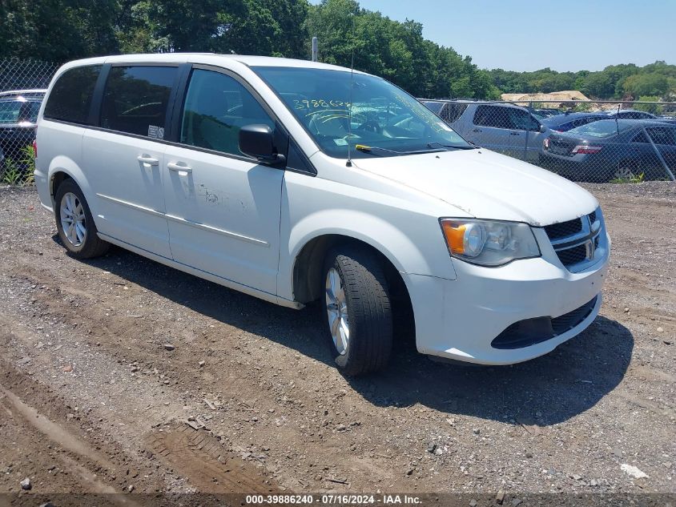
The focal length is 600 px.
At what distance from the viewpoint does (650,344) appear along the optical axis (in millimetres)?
4365

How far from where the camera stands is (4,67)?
41.3 ft

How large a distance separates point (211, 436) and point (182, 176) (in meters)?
2.04

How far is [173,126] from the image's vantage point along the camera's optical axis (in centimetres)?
465

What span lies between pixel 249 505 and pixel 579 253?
7.82ft

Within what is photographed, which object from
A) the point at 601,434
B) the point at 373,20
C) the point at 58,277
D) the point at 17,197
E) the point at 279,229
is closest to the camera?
the point at 601,434

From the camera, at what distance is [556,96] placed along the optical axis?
2889 inches

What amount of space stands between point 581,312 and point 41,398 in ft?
11.1

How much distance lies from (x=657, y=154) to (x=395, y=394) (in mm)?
10806

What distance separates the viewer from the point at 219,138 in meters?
4.35

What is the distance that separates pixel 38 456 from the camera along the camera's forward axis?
306cm

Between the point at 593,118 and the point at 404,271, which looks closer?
the point at 404,271

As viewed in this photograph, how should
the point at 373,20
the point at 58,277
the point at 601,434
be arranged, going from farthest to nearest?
the point at 373,20
the point at 58,277
the point at 601,434

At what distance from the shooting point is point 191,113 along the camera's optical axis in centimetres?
457

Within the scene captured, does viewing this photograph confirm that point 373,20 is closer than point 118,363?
No

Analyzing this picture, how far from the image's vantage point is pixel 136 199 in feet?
16.2

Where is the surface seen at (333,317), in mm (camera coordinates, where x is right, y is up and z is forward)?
(-29, -416, 3908)

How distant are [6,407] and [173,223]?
68.9 inches

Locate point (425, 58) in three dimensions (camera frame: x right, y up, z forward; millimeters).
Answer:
(11057, 24535, 75820)

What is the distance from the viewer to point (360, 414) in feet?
11.4

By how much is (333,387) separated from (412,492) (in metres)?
1.03

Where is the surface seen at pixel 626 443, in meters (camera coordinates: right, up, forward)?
(1.54, -1.01, 3.22)
